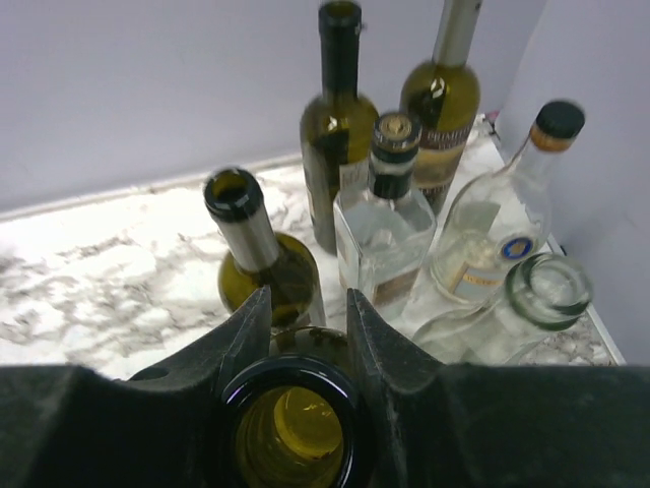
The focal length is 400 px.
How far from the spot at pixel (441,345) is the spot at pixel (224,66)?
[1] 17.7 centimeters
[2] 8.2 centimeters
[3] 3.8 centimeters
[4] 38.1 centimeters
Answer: 4
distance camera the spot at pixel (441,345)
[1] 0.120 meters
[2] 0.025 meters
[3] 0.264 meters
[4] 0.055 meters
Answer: 3
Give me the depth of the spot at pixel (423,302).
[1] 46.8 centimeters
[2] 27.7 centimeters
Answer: 1
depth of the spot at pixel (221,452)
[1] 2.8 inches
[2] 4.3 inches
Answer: 1
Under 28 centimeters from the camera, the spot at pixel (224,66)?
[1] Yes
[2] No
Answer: 2
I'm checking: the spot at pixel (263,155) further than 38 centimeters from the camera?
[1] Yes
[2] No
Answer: 1
